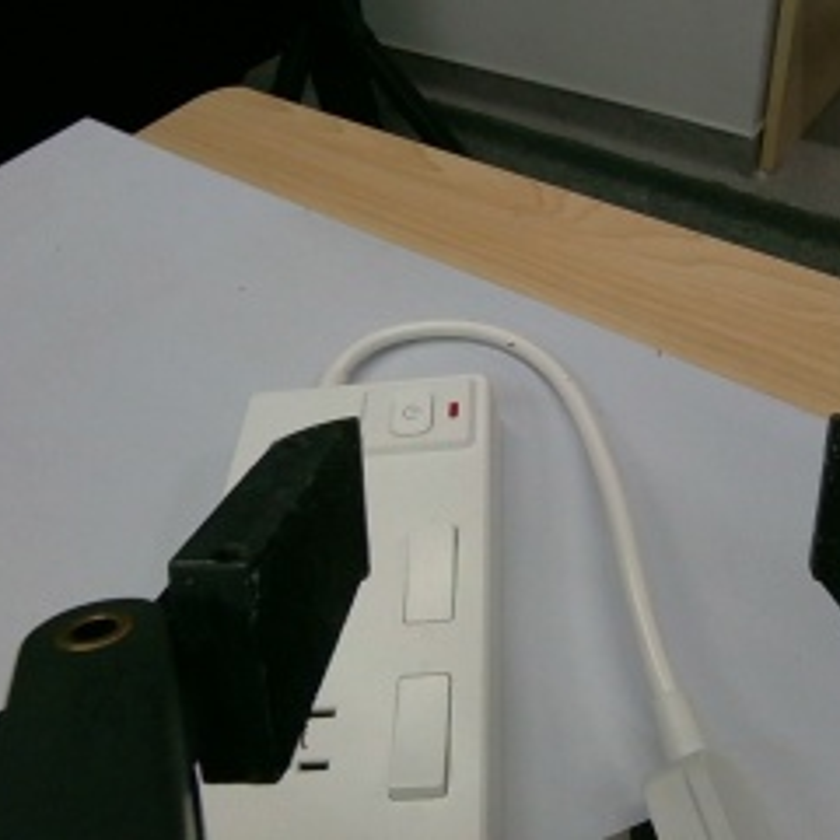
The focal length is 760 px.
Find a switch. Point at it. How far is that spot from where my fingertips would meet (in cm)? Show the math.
Where the fingertips would meet: pixel (587, 463), depth ≈ 11.2 cm
Switch: pixel (432, 540), depth ≈ 22.0 cm
Forward = object depth - fingertip depth = 22.0 - 11.2 = 10.8 cm
Right of the fingertips ≈ -3.6 cm
Down from the fingertips ≈ 2.9 cm
Distance = √(forward² + right² + down²) = √(10.8² + (-3.6)² + 2.9²) = 11.7 cm
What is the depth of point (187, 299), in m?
0.347
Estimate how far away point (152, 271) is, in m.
0.363
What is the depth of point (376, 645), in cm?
20.1
